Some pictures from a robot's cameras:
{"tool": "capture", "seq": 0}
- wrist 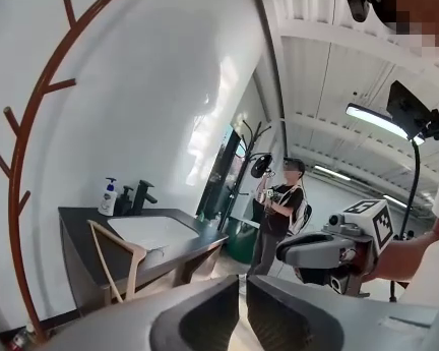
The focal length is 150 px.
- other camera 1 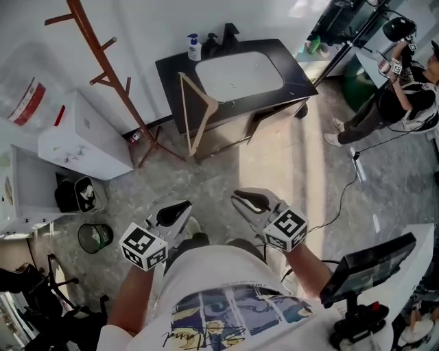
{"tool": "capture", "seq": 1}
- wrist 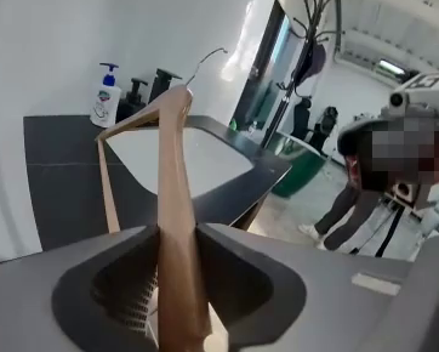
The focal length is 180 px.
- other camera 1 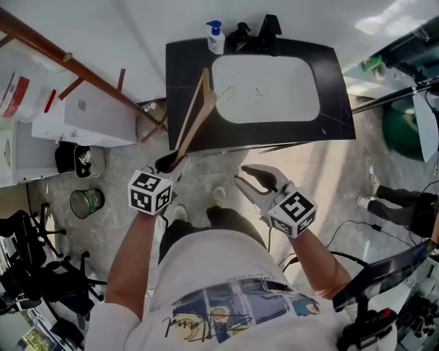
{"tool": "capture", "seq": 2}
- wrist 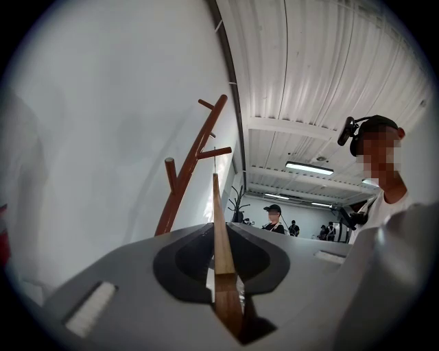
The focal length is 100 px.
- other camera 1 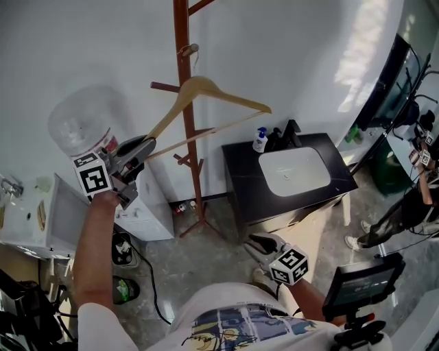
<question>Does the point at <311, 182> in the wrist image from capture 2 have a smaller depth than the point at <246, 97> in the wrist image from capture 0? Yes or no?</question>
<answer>no</answer>
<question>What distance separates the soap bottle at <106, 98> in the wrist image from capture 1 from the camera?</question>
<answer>~1.2 feet</answer>
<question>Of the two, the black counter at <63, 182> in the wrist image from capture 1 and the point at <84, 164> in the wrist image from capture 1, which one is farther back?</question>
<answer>the point at <84, 164> in the wrist image from capture 1</answer>
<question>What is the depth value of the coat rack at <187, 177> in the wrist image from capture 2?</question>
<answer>~0.8 feet</answer>
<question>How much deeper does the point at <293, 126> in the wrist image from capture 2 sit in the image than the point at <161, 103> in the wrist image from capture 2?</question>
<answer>~3.3 feet</answer>
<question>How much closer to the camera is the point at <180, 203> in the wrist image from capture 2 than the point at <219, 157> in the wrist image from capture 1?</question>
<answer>1.2 feet</answer>
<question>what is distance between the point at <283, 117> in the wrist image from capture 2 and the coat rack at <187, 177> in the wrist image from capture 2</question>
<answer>~6.0 feet</answer>
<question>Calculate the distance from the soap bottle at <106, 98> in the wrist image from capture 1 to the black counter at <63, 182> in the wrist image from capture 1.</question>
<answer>~0.8 feet</answer>
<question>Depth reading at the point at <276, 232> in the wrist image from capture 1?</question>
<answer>~5.5 feet</answer>
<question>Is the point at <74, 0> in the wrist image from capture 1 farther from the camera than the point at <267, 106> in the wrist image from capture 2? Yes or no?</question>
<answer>no</answer>
